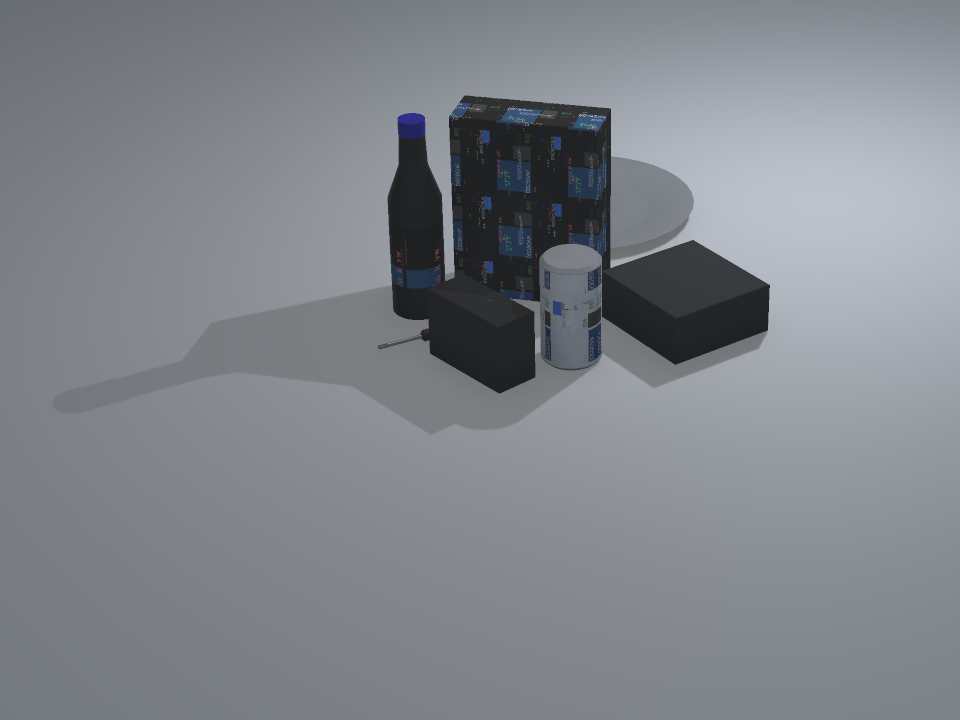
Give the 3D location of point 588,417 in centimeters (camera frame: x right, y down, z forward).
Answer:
(11.2, 5.9, 235.7)

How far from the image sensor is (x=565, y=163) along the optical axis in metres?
2.481

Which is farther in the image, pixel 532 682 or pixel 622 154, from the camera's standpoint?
pixel 622 154

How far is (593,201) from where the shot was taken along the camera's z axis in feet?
8.182

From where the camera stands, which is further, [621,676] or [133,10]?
[133,10]

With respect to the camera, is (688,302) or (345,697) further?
(688,302)

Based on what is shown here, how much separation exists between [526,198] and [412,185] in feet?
0.431

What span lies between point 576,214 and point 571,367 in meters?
0.183

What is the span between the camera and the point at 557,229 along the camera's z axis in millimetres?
2524

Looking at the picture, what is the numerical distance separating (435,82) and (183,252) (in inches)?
22.54

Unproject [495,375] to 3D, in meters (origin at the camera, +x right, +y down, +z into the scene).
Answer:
(0.016, 0.016, 2.396)

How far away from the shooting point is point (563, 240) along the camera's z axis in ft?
8.295

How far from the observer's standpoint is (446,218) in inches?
108.91

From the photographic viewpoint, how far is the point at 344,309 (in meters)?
2.573

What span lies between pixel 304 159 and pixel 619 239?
473mm

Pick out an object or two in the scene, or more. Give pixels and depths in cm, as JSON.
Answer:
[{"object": "bottle", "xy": [414, 223], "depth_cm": 248.7}]

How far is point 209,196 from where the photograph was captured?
111.70 inches

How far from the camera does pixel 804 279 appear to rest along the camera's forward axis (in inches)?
102.60
